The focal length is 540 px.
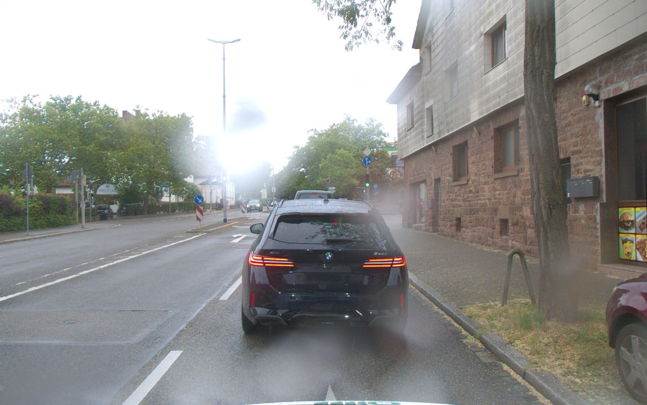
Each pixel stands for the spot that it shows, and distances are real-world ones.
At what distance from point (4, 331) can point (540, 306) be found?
617 cm

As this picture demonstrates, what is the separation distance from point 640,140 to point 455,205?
31.9ft

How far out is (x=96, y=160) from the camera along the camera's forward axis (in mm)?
55060

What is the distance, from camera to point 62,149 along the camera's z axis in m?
51.5

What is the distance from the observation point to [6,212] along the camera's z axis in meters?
26.4

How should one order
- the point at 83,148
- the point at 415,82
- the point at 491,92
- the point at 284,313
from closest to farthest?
1. the point at 284,313
2. the point at 491,92
3. the point at 415,82
4. the point at 83,148

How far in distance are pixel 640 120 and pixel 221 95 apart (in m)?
25.3

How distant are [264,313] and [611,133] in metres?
7.57

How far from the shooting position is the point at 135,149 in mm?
53474

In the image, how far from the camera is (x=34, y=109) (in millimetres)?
52003

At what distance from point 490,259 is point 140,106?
5044 cm

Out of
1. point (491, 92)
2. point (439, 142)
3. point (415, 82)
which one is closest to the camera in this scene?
point (491, 92)

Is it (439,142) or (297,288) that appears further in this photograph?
(439,142)

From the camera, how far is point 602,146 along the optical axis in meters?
9.96

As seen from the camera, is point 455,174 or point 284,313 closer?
point 284,313

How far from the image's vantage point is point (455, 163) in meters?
19.1

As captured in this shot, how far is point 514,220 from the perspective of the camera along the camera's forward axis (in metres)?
13.6

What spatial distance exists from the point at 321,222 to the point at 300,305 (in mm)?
813

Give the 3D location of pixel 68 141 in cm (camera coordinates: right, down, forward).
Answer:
(-2468, -518, 5163)

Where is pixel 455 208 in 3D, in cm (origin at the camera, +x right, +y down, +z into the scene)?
(431, 30, 1854)

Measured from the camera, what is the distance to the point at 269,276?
5403mm

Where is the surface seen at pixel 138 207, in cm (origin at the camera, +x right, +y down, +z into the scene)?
(-2003, 77, 5730)

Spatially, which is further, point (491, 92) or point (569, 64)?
point (491, 92)
